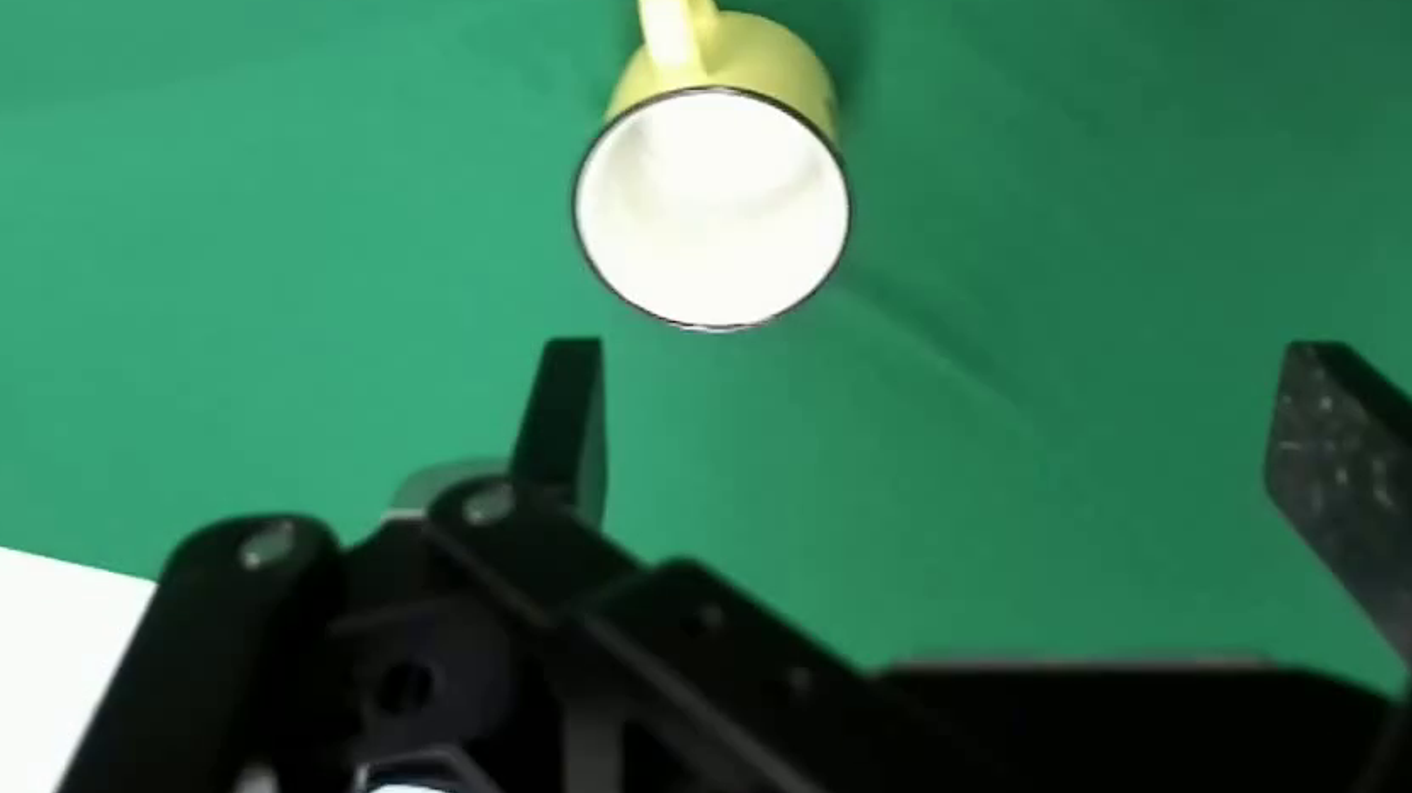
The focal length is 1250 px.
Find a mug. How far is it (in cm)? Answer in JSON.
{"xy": [714, 199], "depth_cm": 48.5}
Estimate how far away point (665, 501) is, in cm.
61.2
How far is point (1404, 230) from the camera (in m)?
0.504
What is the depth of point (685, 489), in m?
0.607
